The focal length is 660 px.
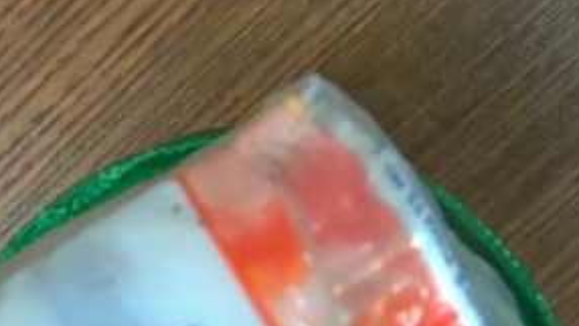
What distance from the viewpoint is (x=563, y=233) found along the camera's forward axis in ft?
0.49

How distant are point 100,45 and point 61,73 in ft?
0.04

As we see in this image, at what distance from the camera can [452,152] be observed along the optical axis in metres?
0.15

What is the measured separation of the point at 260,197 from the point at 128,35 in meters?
0.12

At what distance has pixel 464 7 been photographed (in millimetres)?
147

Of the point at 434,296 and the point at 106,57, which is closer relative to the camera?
the point at 434,296

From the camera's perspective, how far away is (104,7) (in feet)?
0.48

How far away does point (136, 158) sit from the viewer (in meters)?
0.14

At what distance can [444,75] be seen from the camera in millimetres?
147

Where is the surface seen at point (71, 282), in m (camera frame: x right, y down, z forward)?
(-0.013, 0.007, 0.039)

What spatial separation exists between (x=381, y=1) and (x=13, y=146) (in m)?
0.09

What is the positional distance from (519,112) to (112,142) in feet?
0.30

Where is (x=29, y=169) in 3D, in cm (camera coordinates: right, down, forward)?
(-5.9, 0.1, 14.9)

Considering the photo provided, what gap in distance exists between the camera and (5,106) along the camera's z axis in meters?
0.15

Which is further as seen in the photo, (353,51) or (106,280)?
(353,51)

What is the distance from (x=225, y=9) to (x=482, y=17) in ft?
0.19

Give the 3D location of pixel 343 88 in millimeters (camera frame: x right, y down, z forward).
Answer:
(12, -16, 147)

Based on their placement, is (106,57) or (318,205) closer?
(318,205)

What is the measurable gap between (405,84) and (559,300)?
0.199 ft

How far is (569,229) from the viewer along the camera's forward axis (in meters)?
0.15

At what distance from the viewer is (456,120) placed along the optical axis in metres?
0.15
